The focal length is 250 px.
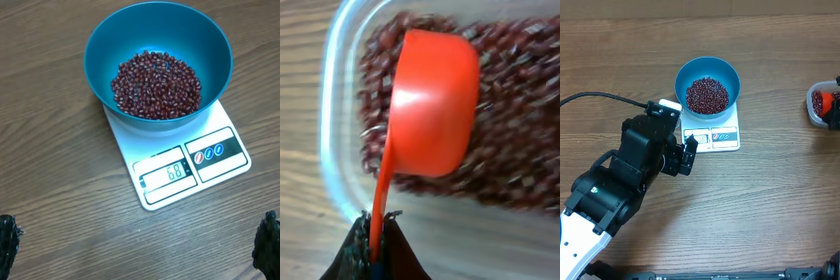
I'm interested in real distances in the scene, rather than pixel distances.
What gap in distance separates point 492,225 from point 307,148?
0.139m

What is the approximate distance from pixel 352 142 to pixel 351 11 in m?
0.091

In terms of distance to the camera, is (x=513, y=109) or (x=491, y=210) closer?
(x=513, y=109)

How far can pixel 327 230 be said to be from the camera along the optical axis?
0.184 metres

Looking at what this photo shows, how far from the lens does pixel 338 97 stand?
0.574 ft

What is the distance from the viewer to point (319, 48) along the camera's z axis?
0.573 ft

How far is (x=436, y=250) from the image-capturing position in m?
0.173

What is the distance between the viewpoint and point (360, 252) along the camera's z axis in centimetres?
6.5

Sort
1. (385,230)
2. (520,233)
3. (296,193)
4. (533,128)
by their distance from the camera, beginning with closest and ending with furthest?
(385,230), (533,128), (520,233), (296,193)

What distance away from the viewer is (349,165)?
17.7 centimetres

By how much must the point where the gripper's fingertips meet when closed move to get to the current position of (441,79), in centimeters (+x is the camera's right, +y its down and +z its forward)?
(2.2, -5.6, -0.1)

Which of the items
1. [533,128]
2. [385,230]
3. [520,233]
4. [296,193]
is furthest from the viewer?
[296,193]

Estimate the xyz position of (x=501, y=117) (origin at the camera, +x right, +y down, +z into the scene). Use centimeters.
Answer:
(4.4, -1.2, 14.7)

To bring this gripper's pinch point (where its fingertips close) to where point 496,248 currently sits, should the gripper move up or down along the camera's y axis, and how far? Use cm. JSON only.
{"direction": "down", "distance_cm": 3.4}

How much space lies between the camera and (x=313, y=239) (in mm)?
186

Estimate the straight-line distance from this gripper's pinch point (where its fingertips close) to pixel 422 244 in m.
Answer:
0.089

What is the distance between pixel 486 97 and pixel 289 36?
0.485ft

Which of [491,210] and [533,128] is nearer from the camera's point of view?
[533,128]

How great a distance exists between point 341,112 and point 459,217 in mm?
107

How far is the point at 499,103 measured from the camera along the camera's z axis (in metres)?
0.147

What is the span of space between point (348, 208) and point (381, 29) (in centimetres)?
12.8

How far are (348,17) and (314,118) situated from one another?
76 mm

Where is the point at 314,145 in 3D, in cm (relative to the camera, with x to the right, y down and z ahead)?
(-7.9, 0.4, 18.0)

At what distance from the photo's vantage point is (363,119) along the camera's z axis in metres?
0.172

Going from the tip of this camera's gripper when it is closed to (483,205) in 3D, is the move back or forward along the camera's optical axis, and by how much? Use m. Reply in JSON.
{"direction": "forward", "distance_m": 0.072}

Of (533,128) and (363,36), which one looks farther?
(363,36)

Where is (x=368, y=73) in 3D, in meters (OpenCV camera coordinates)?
(-0.036, -0.045, 0.169)
